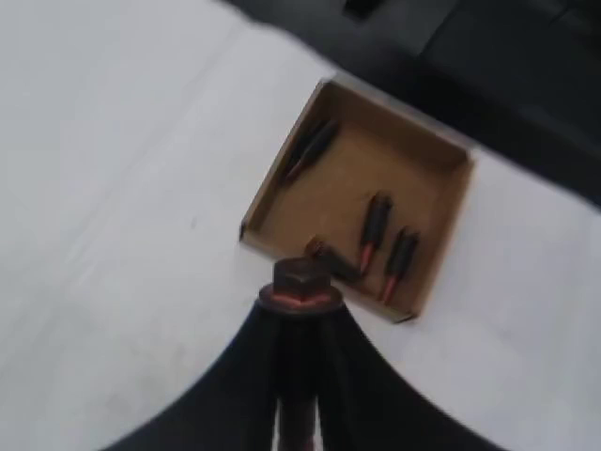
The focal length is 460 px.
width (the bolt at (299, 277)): 13 mm
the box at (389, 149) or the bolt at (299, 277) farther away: the box
